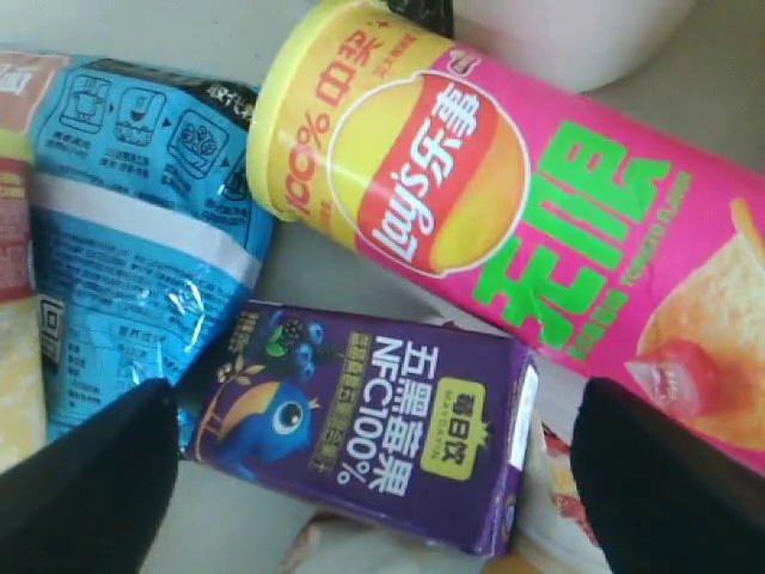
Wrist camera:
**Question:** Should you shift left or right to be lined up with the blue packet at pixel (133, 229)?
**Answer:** Left, judging by the image.

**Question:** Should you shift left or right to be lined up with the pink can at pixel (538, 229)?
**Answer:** Right, judging by the image.

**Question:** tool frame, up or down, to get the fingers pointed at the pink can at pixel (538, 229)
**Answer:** The gripper should go up.

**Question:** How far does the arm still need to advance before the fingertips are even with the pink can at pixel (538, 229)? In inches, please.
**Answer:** The pink can at pixel (538, 229): 1 inch.

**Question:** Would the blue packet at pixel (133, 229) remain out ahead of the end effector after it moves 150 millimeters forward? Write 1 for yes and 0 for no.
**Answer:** 0

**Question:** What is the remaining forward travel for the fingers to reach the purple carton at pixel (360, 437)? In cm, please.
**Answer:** 2 centimeters in the pointing direction.

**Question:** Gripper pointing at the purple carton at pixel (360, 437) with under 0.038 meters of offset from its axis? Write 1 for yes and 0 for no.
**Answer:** 1

